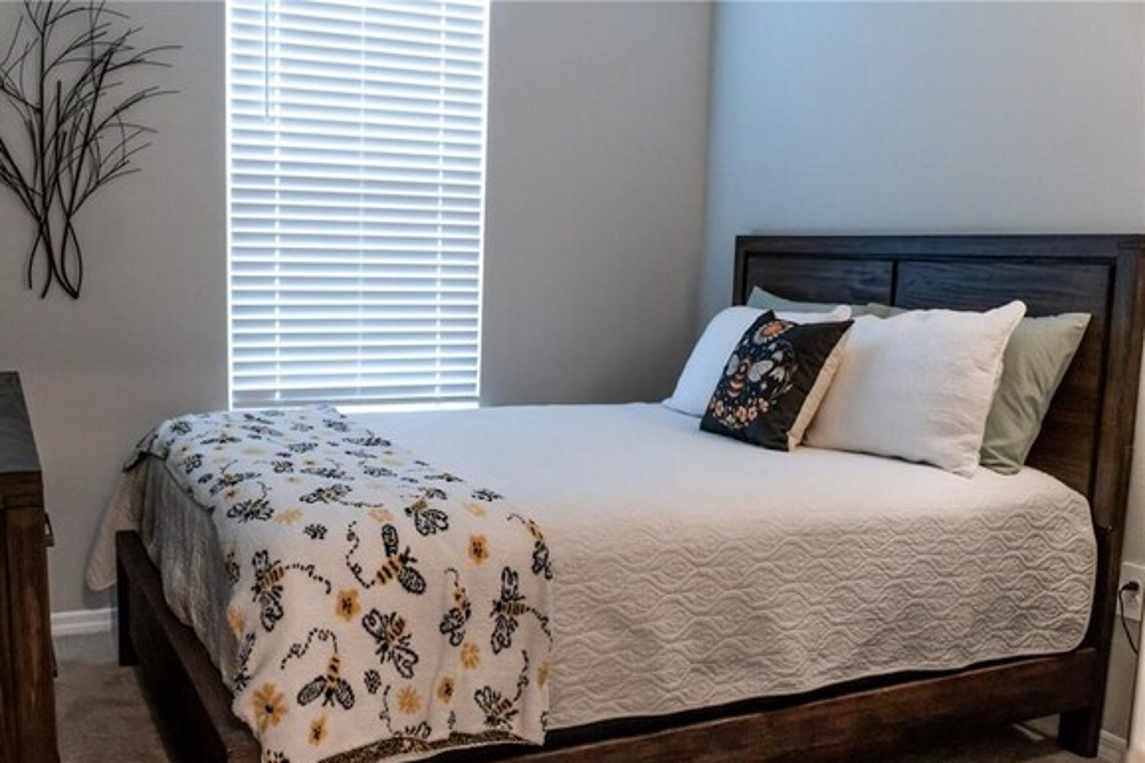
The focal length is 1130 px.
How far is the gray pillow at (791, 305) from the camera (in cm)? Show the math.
Opposite edges: (749, 293), (865, 313)
Actual size ~ 37.4 cm
Size in pixels = sqrt((865 - 749)**2 + (313 - 293)**2) = 118 px
Depth = focal length * actual size / size in pixels = 1130 * 37.4 / 118 = 358.2 cm
